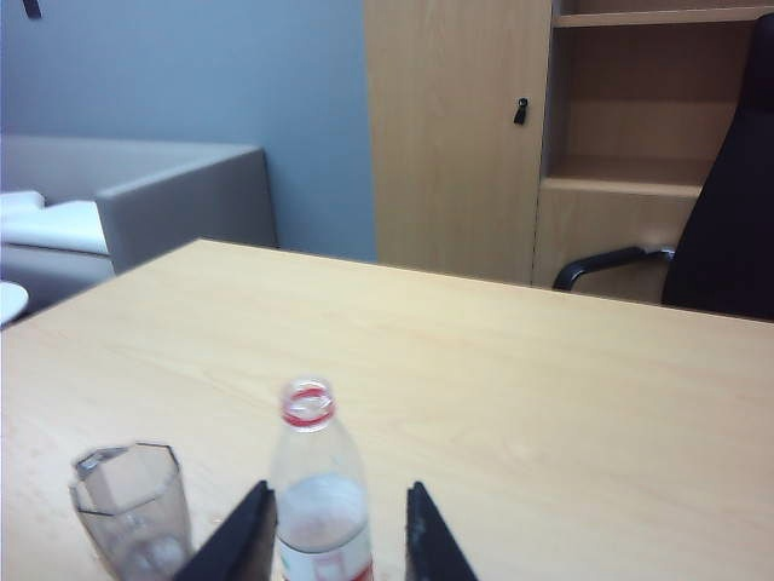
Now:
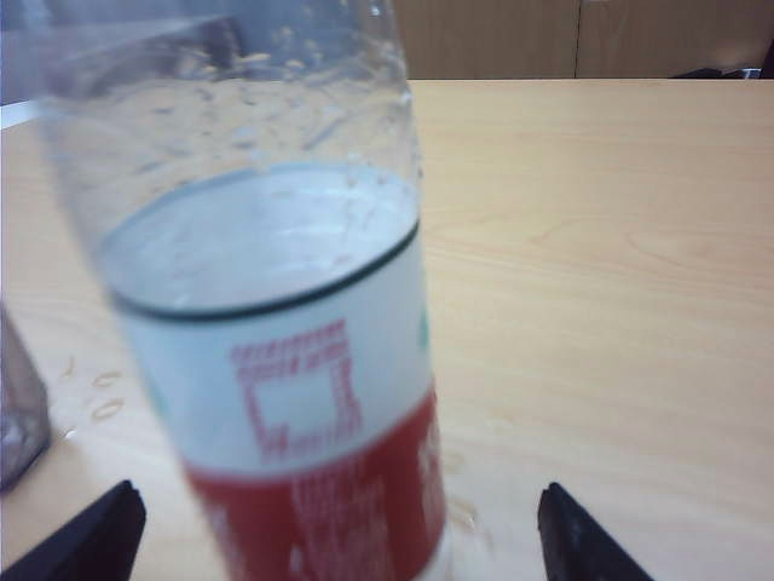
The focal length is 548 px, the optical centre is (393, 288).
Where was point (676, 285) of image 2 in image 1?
[519, 481]
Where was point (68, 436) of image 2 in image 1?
hidden
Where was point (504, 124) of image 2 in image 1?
[456, 326]
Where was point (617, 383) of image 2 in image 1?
[470, 542]
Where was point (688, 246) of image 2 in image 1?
[535, 453]
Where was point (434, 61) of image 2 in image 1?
[425, 215]
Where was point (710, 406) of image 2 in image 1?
[509, 558]
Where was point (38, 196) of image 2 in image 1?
[143, 364]
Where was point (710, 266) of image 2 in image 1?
[541, 469]
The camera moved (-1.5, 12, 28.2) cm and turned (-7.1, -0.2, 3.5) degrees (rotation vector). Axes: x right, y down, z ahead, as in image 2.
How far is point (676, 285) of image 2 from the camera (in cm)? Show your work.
Match in image 1: (519, 481)
Lens distortion: small
With the camera's turn undone = (519, 481) rotated by (7.1, 0.2, -3.5) degrees = (526, 400)
Disparity in x = 526 − 676 = -150 px
Pixels from centre = 526 − 393 = 133 px
Depth = (focal length × move right − pixels from centre × move ahead) ÷ disparity = (548 × (-1.5) − 133 × 28.2) ÷ (-150) = (-822 − 3750.6) ÷ (-150) = -4572.6 ÷ (-150) = 30.5 cm
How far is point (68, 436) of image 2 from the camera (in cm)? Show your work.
Match in image 1: hidden, so can't triangulate
Depth ≈ 24.9 cm
